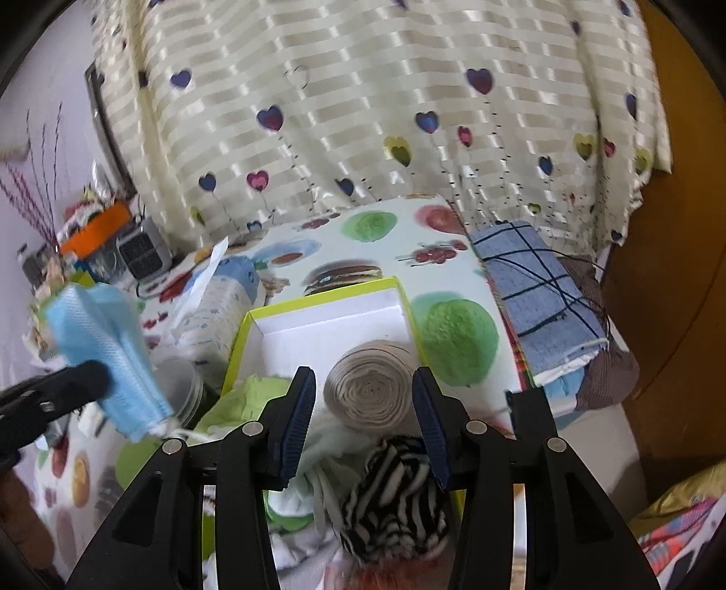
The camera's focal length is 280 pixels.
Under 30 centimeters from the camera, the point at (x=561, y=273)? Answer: No
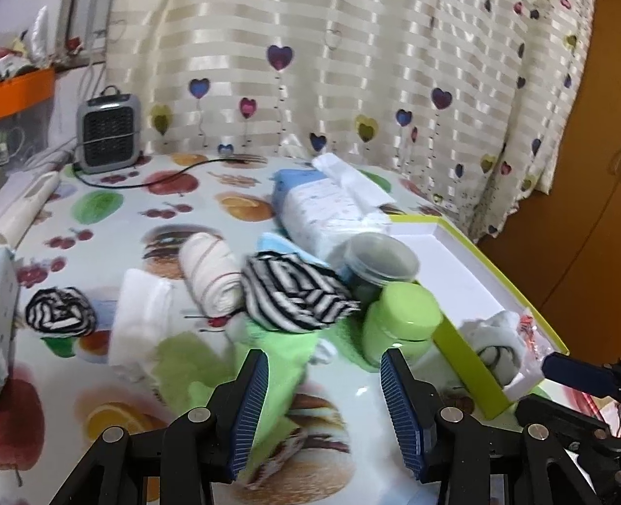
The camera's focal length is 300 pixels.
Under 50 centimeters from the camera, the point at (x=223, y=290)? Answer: Yes
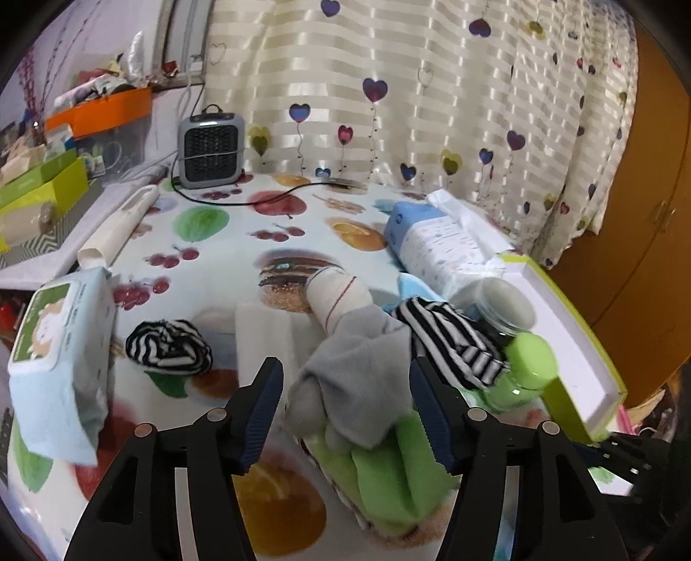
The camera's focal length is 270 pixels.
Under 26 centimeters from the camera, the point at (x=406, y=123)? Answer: No
